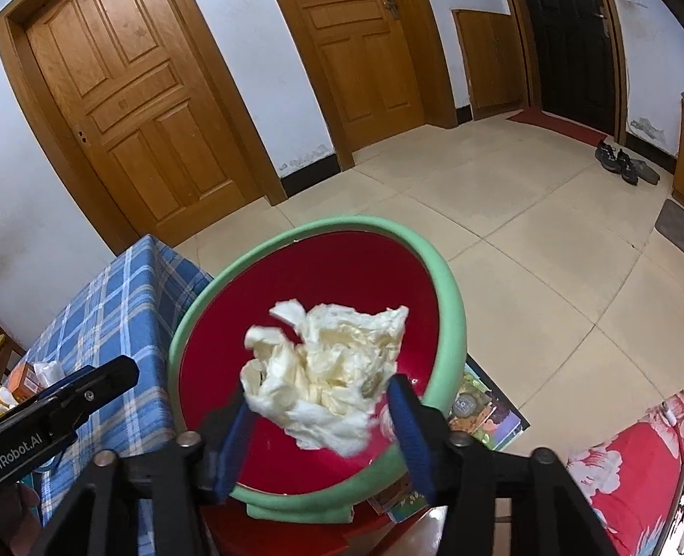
point (x=405, y=233) or point (x=487, y=457) nearer to camera
Answer:
point (x=487, y=457)
How far is the red stool near (x=282, y=538) from me, looking through this camera?
Answer:
17.8 cm
Give me the range from the camera to point (x=184, y=108).
Answer:
128.0 cm
Distance, the red stool near (x=282, y=538) to point (x=405, y=233)?
Answer:
26.7 cm
